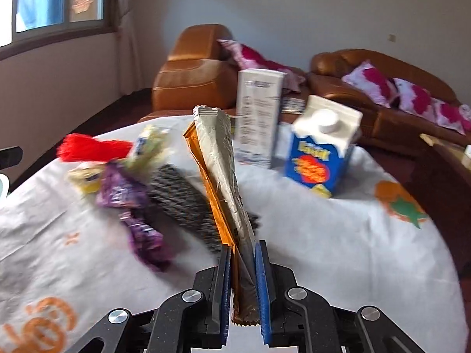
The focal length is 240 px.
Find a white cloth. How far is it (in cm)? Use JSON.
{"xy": [47, 244], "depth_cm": 19.0}
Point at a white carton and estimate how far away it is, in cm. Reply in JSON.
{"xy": [259, 95], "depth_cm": 28.4}
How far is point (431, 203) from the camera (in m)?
1.103
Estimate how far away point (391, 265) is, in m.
0.201
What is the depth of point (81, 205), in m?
0.245
